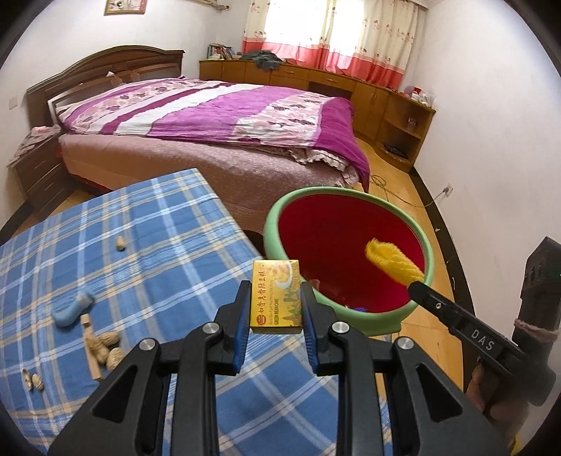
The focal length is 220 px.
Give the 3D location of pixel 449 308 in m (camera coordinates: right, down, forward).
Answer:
(0.133, 0.060, 0.120)

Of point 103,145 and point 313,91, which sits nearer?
point 103,145

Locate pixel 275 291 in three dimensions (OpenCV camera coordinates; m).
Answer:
(-0.002, 0.032, 0.112)

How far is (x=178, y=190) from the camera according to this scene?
34.6 centimetres

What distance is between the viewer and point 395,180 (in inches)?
71.49

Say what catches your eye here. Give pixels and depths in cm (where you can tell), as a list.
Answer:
- blue plaid tablecloth [148, 252]: 24.3 cm
- bed [217, 119]: 72.3 cm
- yellow green-bean-cake box [275, 296]: 11.0 cm
- wooden stick [94, 366]

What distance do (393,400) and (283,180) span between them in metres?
0.648

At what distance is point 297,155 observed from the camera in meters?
0.666

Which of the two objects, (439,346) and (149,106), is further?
(149,106)

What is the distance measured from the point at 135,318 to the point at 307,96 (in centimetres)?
180.9

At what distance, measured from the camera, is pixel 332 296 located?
0.463m

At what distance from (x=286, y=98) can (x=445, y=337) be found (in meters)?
1.741

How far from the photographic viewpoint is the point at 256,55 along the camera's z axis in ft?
7.442

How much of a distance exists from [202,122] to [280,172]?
406mm

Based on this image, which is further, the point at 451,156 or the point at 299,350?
the point at 451,156

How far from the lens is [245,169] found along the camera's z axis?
2.200ft

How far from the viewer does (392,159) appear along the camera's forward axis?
2055 mm

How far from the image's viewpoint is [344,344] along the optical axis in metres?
0.069
